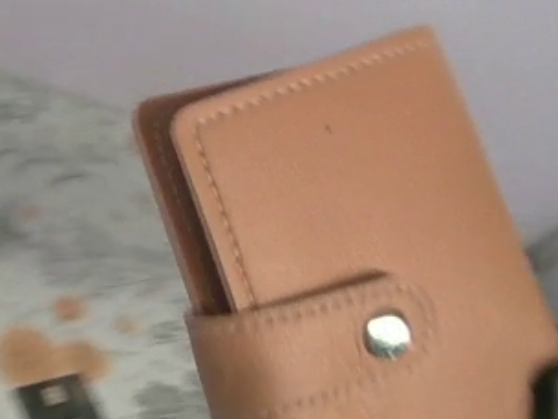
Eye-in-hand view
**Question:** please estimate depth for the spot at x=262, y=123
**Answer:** 0.151 m

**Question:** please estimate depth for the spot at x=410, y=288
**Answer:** 0.165 m

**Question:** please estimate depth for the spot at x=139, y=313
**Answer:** 0.549 m

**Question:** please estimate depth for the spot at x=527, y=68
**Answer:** 0.796 m

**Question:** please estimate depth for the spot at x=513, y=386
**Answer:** 0.181 m

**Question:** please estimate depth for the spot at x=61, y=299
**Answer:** 0.511 m

